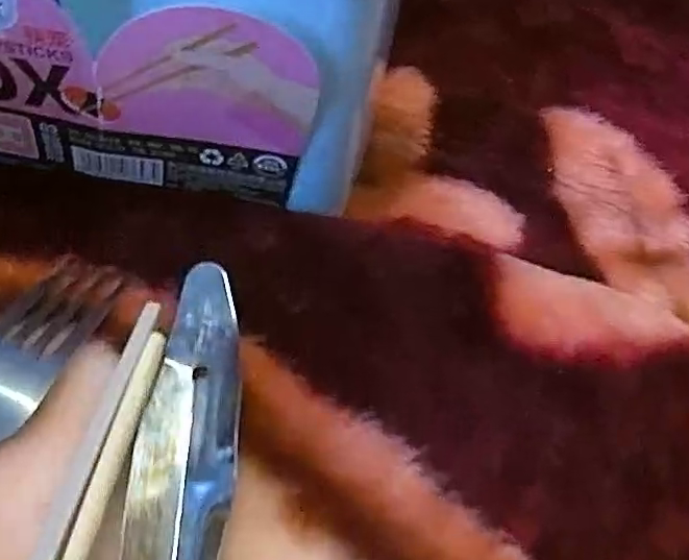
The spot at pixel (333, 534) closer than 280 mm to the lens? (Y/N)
Y
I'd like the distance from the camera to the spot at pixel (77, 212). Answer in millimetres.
164 mm
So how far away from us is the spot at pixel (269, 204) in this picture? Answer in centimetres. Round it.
17 cm
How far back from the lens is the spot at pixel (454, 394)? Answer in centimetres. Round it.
14 cm
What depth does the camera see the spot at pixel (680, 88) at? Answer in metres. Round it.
0.26 m
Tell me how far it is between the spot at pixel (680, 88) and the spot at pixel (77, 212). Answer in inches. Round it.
10 in
